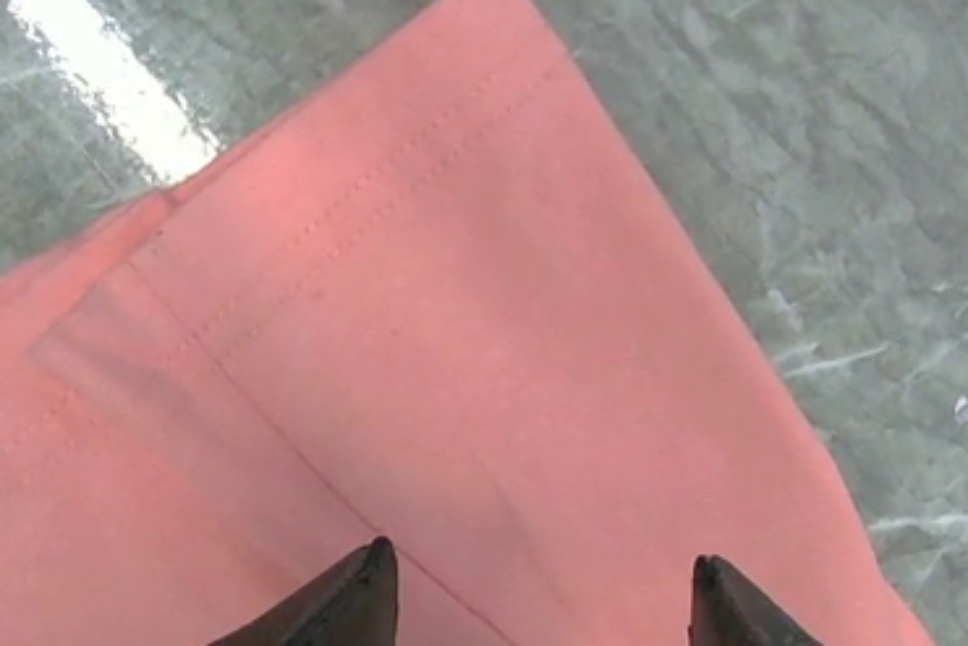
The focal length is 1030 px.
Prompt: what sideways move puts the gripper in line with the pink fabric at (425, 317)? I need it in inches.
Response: left: 1

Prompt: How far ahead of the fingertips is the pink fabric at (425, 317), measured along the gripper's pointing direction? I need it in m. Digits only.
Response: 0.07

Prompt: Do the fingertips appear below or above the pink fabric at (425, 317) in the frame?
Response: below

